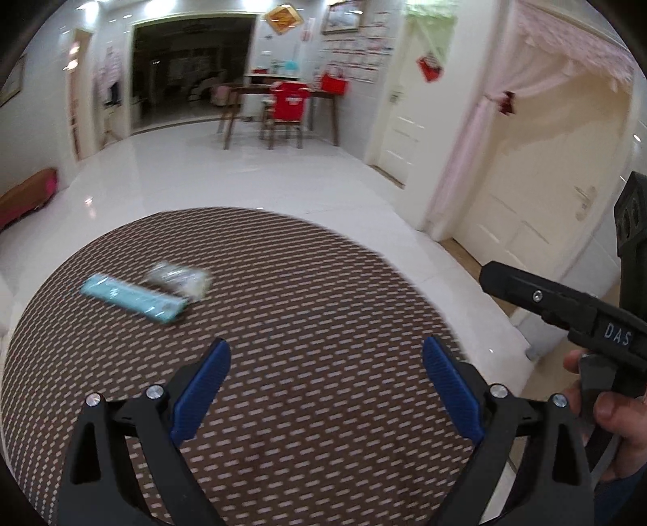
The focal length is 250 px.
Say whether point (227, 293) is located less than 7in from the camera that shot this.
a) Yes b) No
b)
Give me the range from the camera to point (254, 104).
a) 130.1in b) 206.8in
a)
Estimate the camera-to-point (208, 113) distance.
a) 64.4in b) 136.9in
b)
